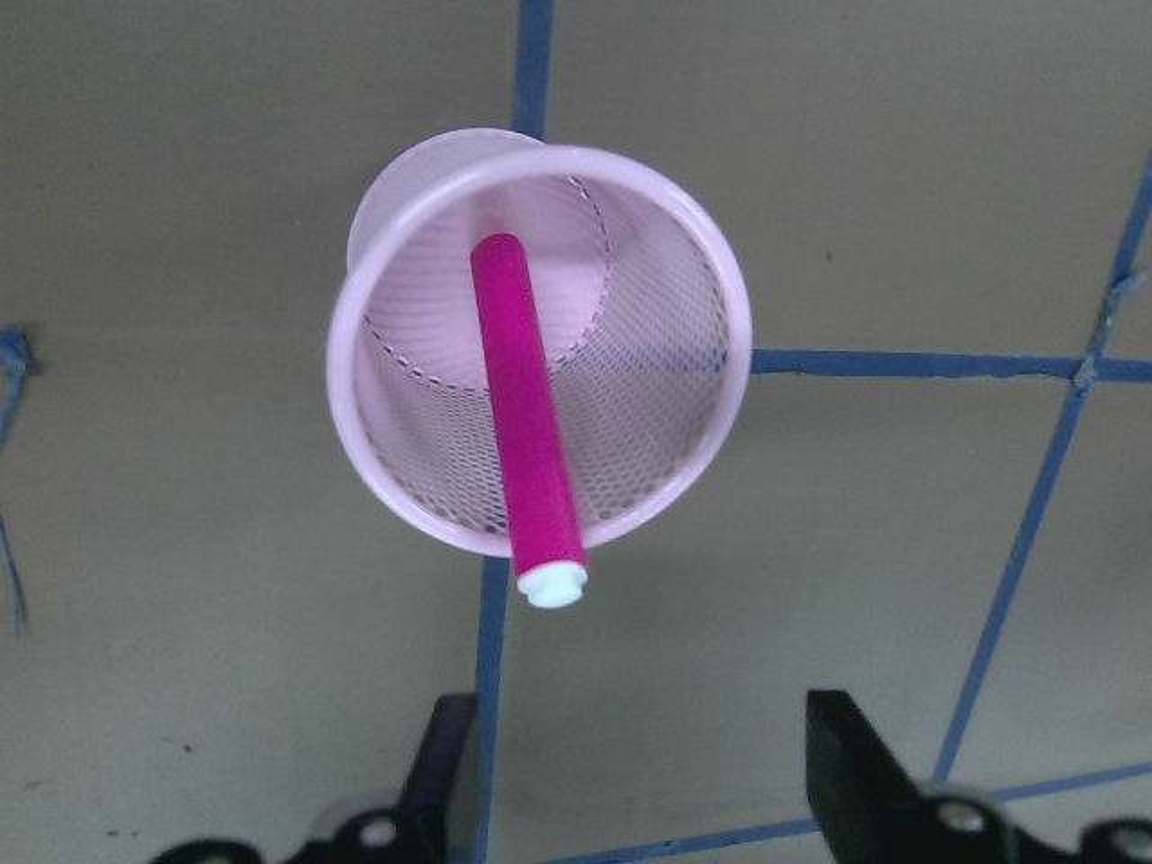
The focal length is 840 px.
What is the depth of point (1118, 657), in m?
0.427
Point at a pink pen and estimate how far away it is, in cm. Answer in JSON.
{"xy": [549, 558], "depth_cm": 15.1}
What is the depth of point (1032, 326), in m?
0.326
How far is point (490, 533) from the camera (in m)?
0.191
